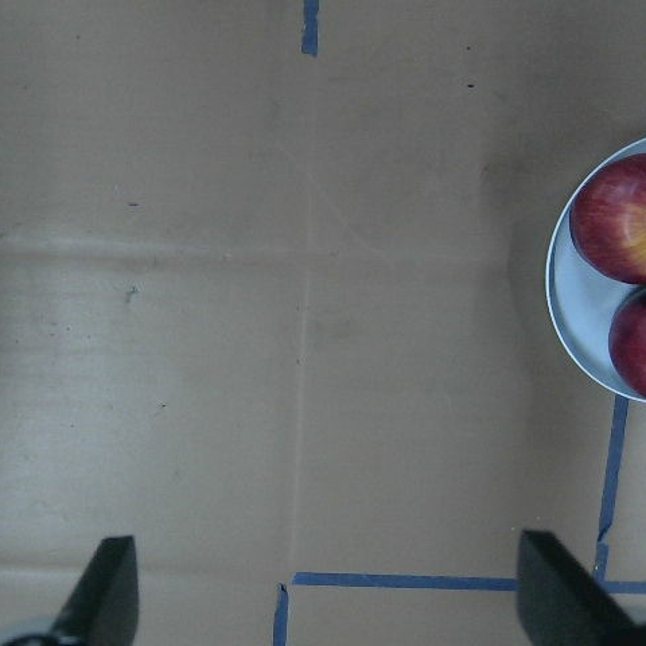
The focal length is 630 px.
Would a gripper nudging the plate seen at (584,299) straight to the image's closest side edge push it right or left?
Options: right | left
right

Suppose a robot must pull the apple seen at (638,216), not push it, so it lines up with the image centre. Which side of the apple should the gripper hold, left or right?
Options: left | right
left

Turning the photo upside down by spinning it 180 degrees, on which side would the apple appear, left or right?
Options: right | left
left

